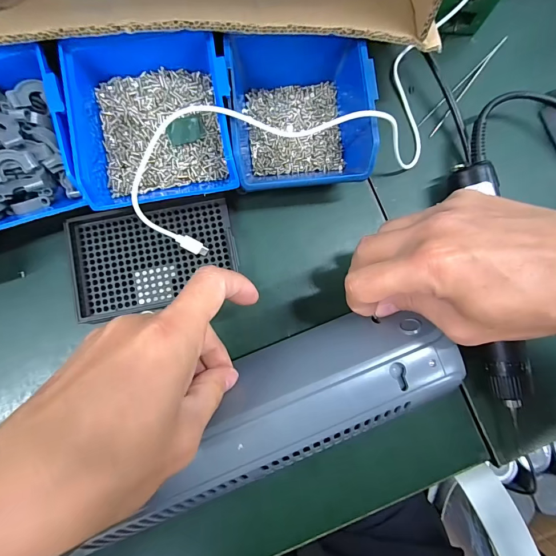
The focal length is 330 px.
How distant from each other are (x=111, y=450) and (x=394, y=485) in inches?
10.04

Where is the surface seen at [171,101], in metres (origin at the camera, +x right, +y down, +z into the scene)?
(-0.093, -0.154, 0.289)

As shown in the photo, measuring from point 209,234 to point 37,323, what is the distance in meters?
0.183

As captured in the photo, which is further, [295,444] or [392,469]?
[392,469]

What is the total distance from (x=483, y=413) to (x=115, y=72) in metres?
0.443

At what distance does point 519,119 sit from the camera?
1.111 feet

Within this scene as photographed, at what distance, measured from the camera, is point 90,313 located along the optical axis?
27.8cm

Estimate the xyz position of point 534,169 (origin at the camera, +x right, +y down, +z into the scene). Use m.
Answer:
(0.259, -0.109, 0.335)

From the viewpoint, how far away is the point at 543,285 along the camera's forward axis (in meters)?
0.157

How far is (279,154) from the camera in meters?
0.301

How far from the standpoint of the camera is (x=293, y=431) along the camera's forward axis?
0.686 feet

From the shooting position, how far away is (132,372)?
5.46 inches

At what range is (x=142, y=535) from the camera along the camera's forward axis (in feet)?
0.894

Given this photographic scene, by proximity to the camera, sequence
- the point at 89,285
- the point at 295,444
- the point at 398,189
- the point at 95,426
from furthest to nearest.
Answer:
1. the point at 398,189
2. the point at 89,285
3. the point at 295,444
4. the point at 95,426

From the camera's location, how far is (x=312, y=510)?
27.8 cm

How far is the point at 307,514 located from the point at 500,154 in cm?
38.9

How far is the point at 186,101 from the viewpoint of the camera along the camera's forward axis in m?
0.291

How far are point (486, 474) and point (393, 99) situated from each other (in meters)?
0.435

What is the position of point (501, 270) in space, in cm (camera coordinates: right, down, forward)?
(10.7, -0.3, 15.9)

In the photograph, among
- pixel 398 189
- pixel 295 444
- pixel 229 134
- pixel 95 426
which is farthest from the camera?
pixel 398 189

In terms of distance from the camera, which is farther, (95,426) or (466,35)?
(466,35)

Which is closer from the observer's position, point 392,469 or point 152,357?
point 152,357

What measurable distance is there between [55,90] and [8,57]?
60 millimetres
